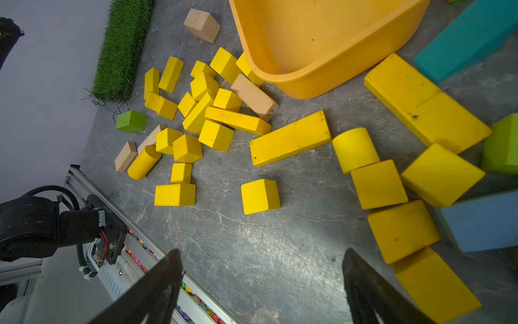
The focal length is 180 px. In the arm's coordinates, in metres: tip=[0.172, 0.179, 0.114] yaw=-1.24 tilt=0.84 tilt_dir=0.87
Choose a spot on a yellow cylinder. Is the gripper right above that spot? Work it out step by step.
Yellow cylinder: at (353, 145)
Going straight down, the gripper lands at: (312, 234)
Offset right in the image ≈ 0.046 m
Offset up in the image ≈ 0.072 m
Image right, in the arm's axes = (cos(yaw), sin(yaw)) = (cos(-1.24), sin(-1.24)) = (0.325, -0.946)
Image up, in the arm's axes = (-sin(yaw), cos(yaw)) = (0.946, 0.325)
Move = offset right · image right + offset up · image up = 0.046 · (0.325, -0.946) + 0.072 · (0.946, 0.325) = (0.083, -0.020) m
Goal = tip + move = (0.172, 0.179) + (0.083, -0.020) = (0.255, 0.159) m
Length of the move = √(0.083² + (-0.020)²) = 0.085 m
Lined up (within 0.02 m)? 0.085 ≥ 0.02, so no
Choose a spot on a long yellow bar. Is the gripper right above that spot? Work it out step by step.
Long yellow bar: at (306, 134)
Going straight down, the gripper lands at: (312, 234)
Offset right in the image ≈ 0.004 m
Offset up in the image ≈ 0.093 m
Image right, in the arm's axes = (cos(yaw), sin(yaw)) = (cos(-1.24), sin(-1.24)) = (0.325, -0.946)
Image up, in the arm's axes = (-sin(yaw), cos(yaw)) = (0.946, 0.325)
Move = offset right · image right + offset up · image up = 0.004 · (0.325, -0.946) + 0.093 · (0.946, 0.325) = (0.089, 0.026) m
Goal = tip + move = (0.172, 0.179) + (0.089, 0.026) = (0.261, 0.205) m
Length of the move = √(0.089² + 0.026²) = 0.093 m
Lined up (within 0.02 m)? 0.093 ≥ 0.02, so no
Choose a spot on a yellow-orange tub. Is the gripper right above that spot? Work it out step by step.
Yellow-orange tub: at (312, 43)
Going straight down, the gripper lands at: (312, 234)
Offset right in the image ≈ 0.014 m
Offset up in the image ≈ 0.199 m
Image right, in the arm's axes = (cos(yaw), sin(yaw)) = (cos(-1.24), sin(-1.24)) = (0.325, -0.946)
Image up, in the arm's axes = (-sin(yaw), cos(yaw)) = (0.946, 0.325)
Move = offset right · image right + offset up · image up = 0.014 · (0.325, -0.946) + 0.199 · (0.946, 0.325) = (0.193, 0.051) m
Goal = tip + move = (0.172, 0.179) + (0.193, 0.051) = (0.365, 0.230) m
Length of the move = √(0.193² + 0.051²) = 0.200 m
Lined up (within 0.02 m)? 0.200 ≥ 0.02, so no
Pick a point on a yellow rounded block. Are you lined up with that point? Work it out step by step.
Yellow rounded block: at (224, 65)
Going straight down, the gripper lands at: (312, 234)
Offset right in the image ≈ -0.097 m
Offset up in the image ≈ 0.196 m
Image right, in the arm's axes = (cos(yaw), sin(yaw)) = (cos(-1.24), sin(-1.24)) = (0.325, -0.946)
Image up, in the arm's axes = (-sin(yaw), cos(yaw)) = (0.946, 0.325)
Move = offset right · image right + offset up · image up = -0.097 · (0.325, -0.946) + 0.196 · (0.946, 0.325) = (0.154, 0.155) m
Goal = tip + move = (0.172, 0.179) + (0.154, 0.155) = (0.326, 0.334) m
Length of the move = √(0.154² + 0.155²) = 0.218 m
Lined up (within 0.02 m)? 0.218 ≥ 0.02, so no
